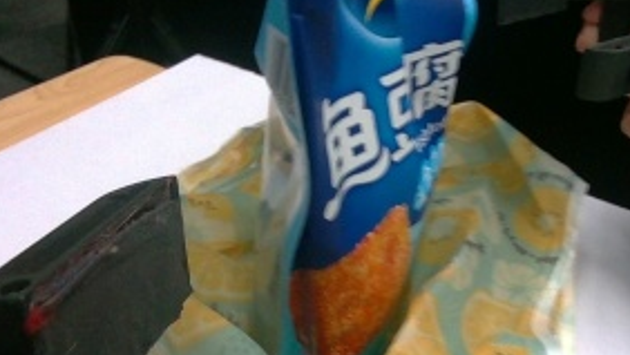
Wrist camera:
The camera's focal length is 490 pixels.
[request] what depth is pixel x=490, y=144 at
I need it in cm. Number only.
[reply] 31.1
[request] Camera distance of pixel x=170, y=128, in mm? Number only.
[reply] 416
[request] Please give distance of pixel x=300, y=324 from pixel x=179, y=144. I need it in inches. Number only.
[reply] 9.8
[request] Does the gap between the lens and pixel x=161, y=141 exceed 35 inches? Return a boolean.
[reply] False
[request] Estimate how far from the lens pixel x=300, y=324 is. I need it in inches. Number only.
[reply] 7.4
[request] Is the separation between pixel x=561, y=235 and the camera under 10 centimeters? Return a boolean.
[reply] False
